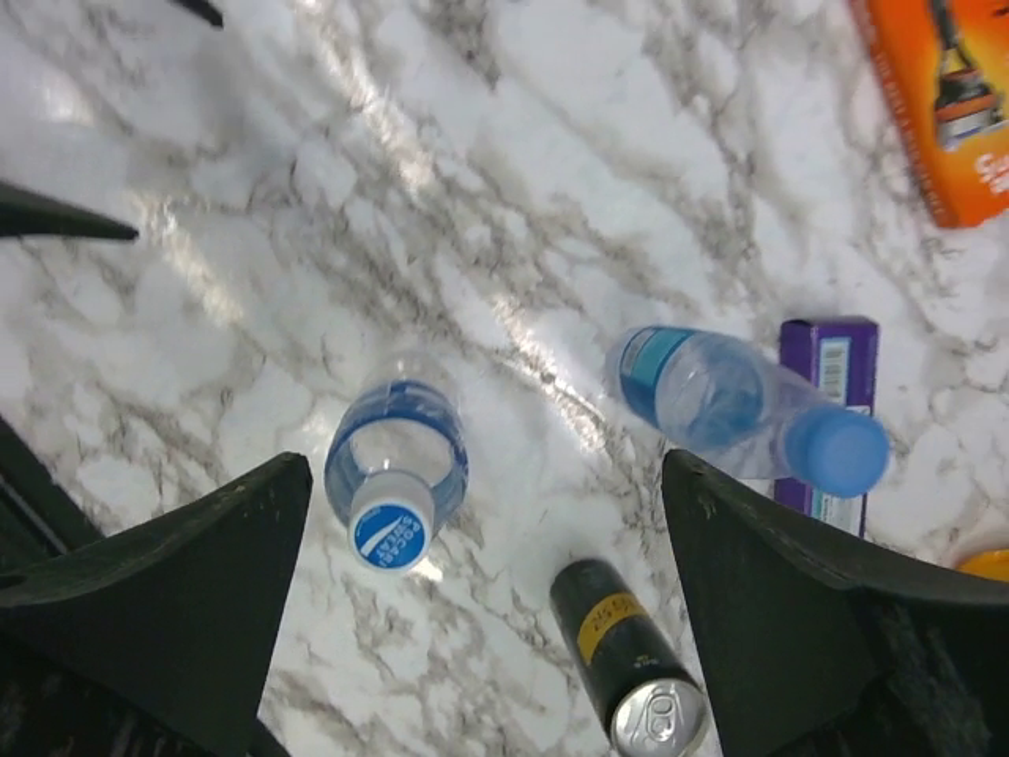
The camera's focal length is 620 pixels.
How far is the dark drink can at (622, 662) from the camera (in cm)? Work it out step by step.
Physical size ≈ 5.3 cm
Endpoints: (586, 689), (662, 635)
Size in the image = √((662 - 586)² + (689 - 635)²) = 93 px
Depth = focal length · physical size / size in the image = 620 · 5.3 / 93 = 35.3 cm
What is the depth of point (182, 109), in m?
0.371
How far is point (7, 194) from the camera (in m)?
0.210
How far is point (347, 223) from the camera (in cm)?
39.5
